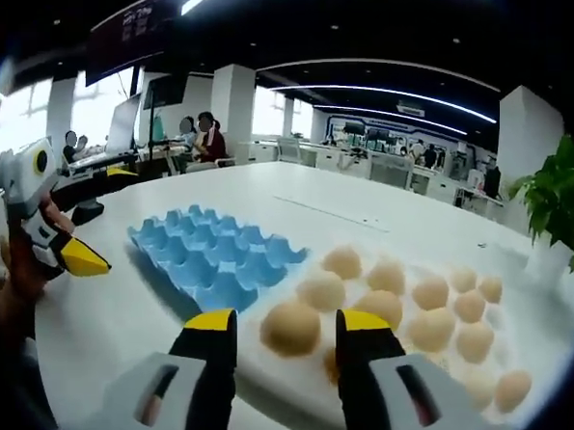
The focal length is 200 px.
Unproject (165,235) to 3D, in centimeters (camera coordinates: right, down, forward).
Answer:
(-16.9, 2.9, 24.5)

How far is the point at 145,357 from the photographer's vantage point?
0.351 feet

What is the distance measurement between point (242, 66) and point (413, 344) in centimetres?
492.0

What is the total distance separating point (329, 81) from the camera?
424.9cm

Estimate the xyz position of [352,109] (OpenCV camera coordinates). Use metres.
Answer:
(2.110, -3.407, 5.677)

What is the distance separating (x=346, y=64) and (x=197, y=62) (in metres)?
3.085

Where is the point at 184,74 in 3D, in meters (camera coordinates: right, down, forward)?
(-0.955, -1.318, 1.386)

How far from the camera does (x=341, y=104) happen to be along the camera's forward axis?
557.3cm

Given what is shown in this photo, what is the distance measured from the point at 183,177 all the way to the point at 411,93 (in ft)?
16.332

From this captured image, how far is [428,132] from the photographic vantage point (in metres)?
4.723

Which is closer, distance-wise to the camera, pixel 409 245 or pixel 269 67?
pixel 409 245

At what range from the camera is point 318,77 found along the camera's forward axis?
4107mm

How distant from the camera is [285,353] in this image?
111 mm

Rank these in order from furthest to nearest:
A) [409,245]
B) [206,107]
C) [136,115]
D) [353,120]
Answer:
[353,120] > [206,107] > [136,115] > [409,245]

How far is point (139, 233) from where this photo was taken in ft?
0.789

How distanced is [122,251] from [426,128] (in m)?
6.915

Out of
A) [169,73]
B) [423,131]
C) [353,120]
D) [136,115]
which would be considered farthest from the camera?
[353,120]

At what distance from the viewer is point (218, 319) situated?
0.304 feet

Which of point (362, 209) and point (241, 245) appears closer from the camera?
point (241, 245)

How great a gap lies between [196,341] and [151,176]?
7.726 feet

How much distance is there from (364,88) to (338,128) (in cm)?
188.5

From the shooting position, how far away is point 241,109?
400.8cm
